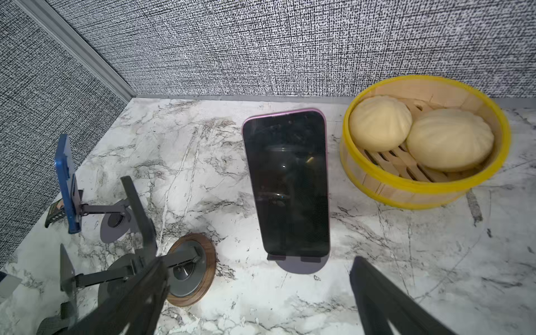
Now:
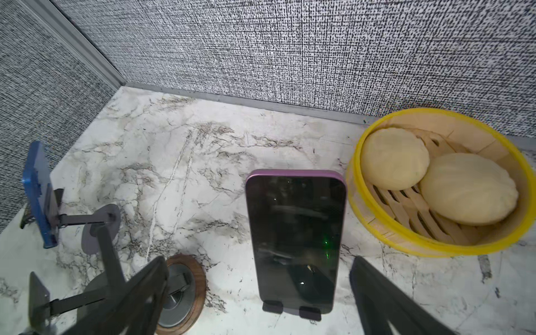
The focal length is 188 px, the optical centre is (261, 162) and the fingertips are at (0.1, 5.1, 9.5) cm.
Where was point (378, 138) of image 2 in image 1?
[364, 105]
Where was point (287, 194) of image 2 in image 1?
[277, 133]
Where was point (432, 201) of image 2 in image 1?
[418, 155]
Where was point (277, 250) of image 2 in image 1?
[275, 191]
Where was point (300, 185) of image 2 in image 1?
[287, 122]
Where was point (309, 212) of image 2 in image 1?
[298, 148]
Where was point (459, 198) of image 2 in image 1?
[440, 144]
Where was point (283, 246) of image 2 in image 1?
[279, 187]
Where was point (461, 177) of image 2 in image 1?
[440, 126]
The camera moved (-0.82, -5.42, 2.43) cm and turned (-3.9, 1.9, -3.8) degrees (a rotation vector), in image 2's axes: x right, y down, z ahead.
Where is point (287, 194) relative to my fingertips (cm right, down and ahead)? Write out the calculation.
Same point in image 1: (277, 133)
Lens distortion: small
With the camera's turn undone = (277, 133) rotated by (3.9, -1.9, 3.8) degrees = (273, 121)
Disparity in y = 121 - 194 = -73 px
Pixels from centre = 121 - 162 = -41 px
Depth = (focal length * move down - pixels from centre * move ahead) / disparity = (188 * (-5.42) - (-41) * 2.43) / (-73) = (-1018.96 - (-99.63)) / (-73) = -919.33 / (-73) = 12.6 cm
Right of the camera: about 1.8 cm
Down from the camera: about 2.0 cm
Offset = (right, down, depth) - fingertips = (1.8, 2.0, 12.6) - (0.1, 5.1, 9.5) = (1.7, -3.1, 3.1) cm
If I closed now, would that point be between the fingertips? no
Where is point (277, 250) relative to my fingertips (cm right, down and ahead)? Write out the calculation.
Same point in image 1: (275, 191)
Lens distortion: small
With the camera's turn undone = (275, 191) rotated by (3.9, -1.9, 3.8) degrees = (267, 179)
Disparity in y = 179 - 250 = -71 px
Pixels from centre = 179 - 162 = 17 px
Depth = (focal length * move down - pixels from centre * move ahead) / disparity = (188 * (-5.42) - 17 * 2.43) / (-71) = (-1018.96 - 41.31) / (-71) = -1060.27 / (-71) = 14.9 cm
Right of the camera: about 1.3 cm
Down from the camera: about 6.5 cm
Offset = (right, down, depth) - fingertips = (1.3, 6.5, 14.9) - (0.1, 5.1, 9.5) = (1.2, 1.4, 5.4) cm
If I closed now, would that point be between the fingertips? no
